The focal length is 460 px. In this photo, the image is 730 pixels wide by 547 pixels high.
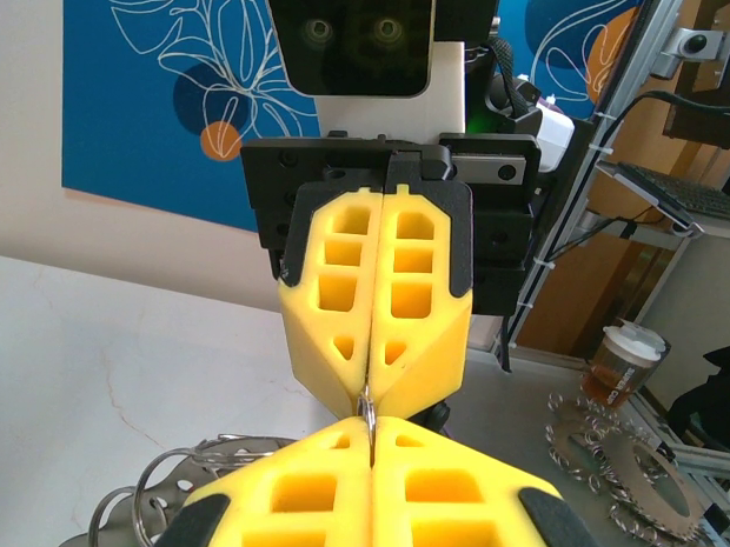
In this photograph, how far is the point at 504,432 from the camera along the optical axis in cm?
68.8

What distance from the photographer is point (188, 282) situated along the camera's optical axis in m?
0.802

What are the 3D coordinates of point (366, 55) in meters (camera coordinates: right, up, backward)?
(0.000, 0.061, -0.128)

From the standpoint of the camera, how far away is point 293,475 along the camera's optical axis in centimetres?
7.2

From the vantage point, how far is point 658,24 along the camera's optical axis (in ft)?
2.108

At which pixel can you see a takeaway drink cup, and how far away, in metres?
[622,366], 0.788 metres

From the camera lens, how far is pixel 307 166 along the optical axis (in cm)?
15.7

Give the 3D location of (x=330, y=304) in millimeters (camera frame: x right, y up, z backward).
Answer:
(-9, -8, -125)

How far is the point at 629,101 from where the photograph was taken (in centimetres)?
68.9

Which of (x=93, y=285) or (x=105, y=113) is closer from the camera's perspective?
(x=105, y=113)

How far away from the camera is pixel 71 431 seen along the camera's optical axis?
1.623 feet

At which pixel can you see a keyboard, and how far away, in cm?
(682, 194), 66.9 cm

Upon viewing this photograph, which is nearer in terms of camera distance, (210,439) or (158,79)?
(210,439)

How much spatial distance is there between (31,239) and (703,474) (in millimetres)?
1146

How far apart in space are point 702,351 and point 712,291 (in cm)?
28.0

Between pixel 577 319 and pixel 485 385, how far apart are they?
49.0 cm

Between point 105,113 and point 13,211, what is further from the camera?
point 13,211

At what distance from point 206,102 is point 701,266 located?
240.0 cm

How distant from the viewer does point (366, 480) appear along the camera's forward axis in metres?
0.069
